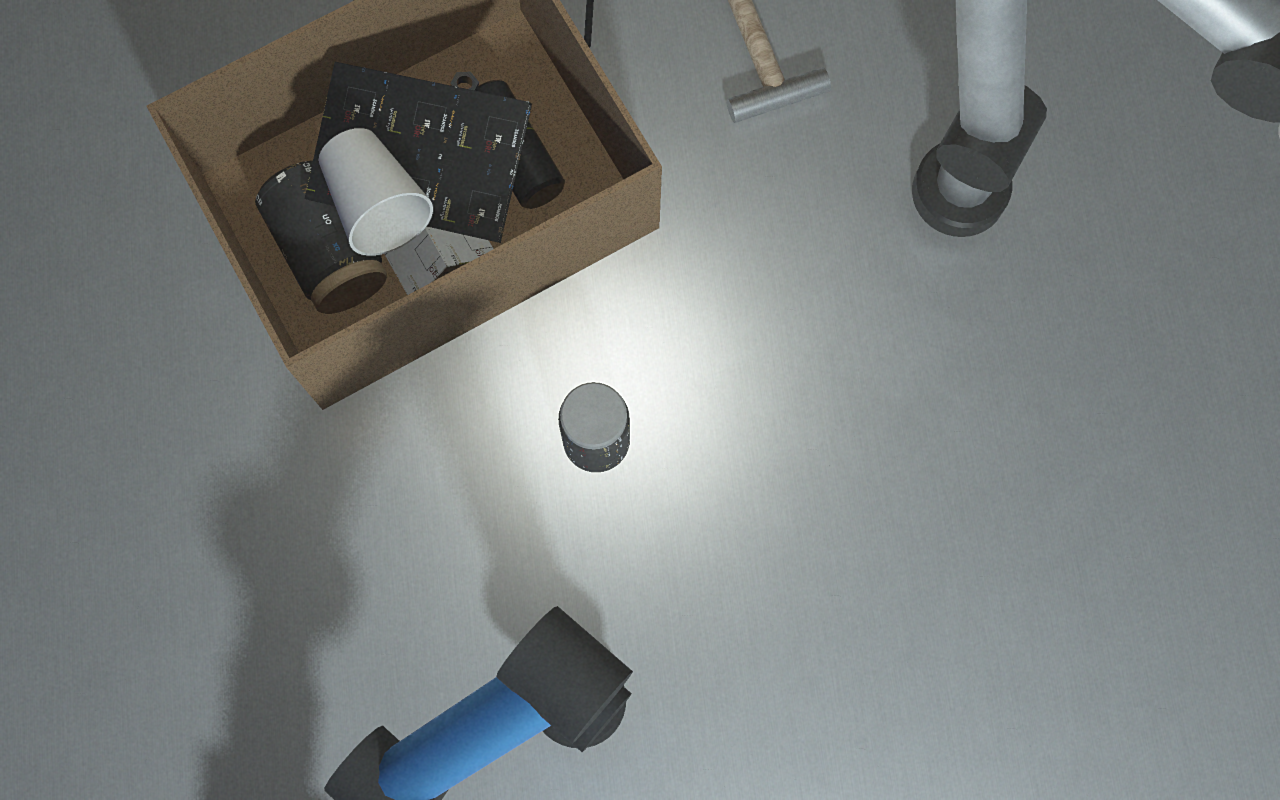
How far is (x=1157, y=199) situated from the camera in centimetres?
164.5

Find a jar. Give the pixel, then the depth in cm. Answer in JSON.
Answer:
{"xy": [594, 427], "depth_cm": 146.1}

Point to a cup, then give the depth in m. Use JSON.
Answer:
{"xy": [369, 184], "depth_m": 1.435}

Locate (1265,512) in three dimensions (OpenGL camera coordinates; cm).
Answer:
(63.4, -11.4, -156.5)

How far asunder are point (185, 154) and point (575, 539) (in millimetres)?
551

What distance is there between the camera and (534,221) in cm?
163.5

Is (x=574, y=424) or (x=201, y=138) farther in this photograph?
(x=201, y=138)

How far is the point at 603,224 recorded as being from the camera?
1.532 metres

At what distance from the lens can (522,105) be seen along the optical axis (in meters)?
1.501

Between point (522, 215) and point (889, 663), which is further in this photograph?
point (522, 215)

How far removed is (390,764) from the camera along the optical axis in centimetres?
124.1

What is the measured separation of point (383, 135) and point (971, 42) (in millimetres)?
577

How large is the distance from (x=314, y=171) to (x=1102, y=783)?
3.215 feet

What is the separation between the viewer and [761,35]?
166.3 cm

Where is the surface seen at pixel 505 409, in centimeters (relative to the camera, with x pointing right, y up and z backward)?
(-13.8, -1.0, -158.9)

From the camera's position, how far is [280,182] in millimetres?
1553

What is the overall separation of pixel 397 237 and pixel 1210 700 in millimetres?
918

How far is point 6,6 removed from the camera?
169.6 cm
